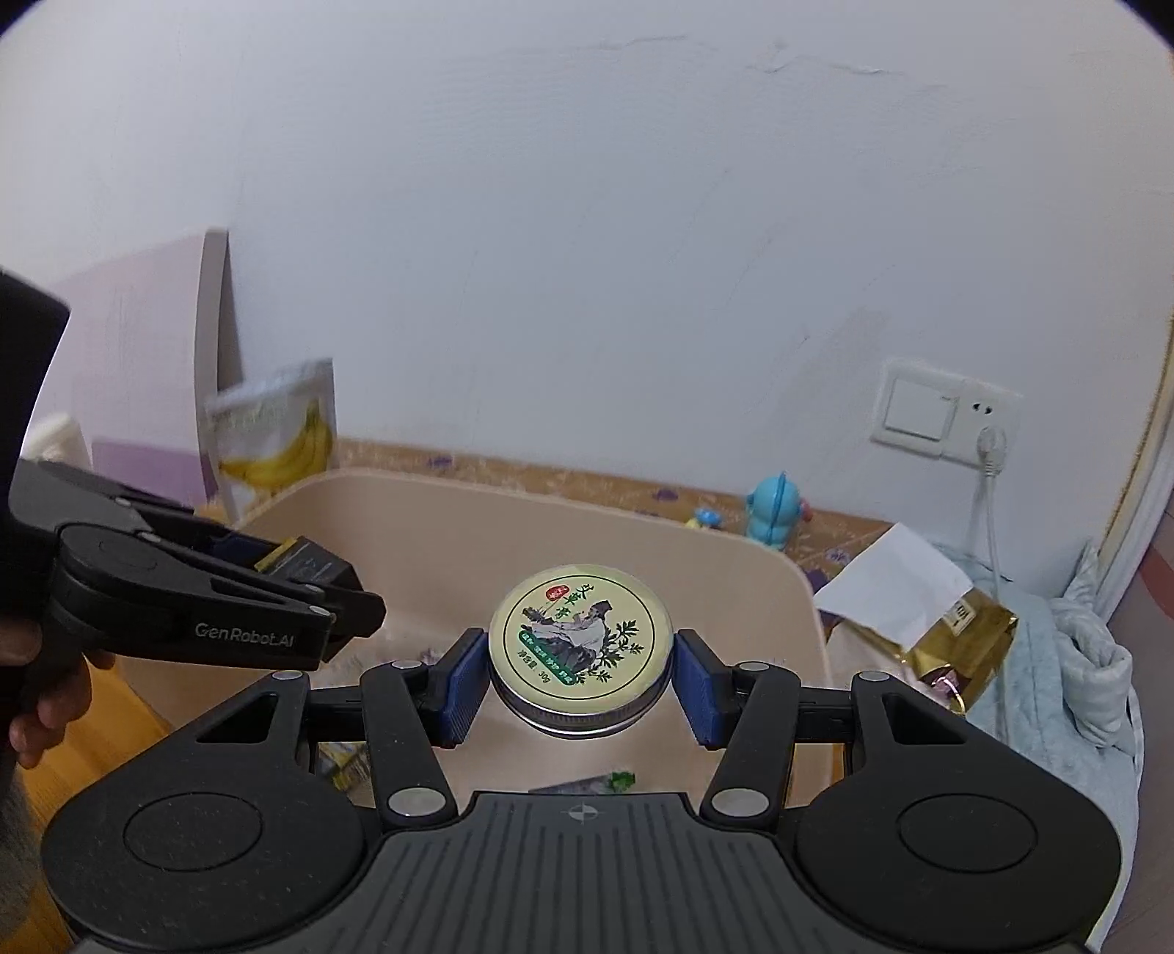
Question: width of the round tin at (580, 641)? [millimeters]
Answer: 42 millimeters

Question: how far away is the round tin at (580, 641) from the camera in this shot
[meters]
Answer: 0.125 meters

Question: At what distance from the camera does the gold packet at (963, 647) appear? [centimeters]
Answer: 27.7 centimeters

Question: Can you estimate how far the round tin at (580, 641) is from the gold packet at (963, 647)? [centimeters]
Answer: 29.0 centimeters

